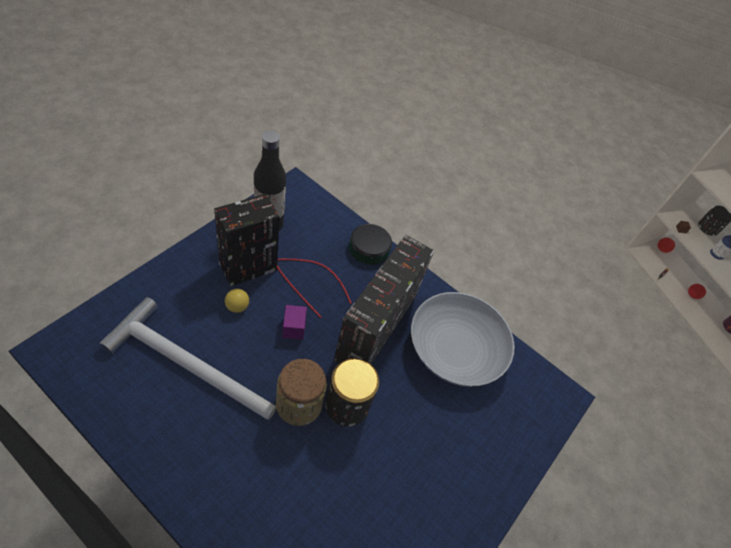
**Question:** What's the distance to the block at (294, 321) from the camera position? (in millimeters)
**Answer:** 989 millimeters

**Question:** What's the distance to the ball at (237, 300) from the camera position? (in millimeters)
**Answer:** 998 millimeters

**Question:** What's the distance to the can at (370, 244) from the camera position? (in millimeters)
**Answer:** 1125 millimeters

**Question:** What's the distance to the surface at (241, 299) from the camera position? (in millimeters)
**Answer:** 1001 millimeters

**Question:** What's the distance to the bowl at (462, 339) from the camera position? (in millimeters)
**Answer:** 1065 millimeters

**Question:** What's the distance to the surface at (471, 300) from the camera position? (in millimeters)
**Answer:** 1077 millimeters

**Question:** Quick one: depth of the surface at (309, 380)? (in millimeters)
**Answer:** 864 millimeters

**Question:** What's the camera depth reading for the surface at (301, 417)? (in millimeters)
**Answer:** 892 millimeters

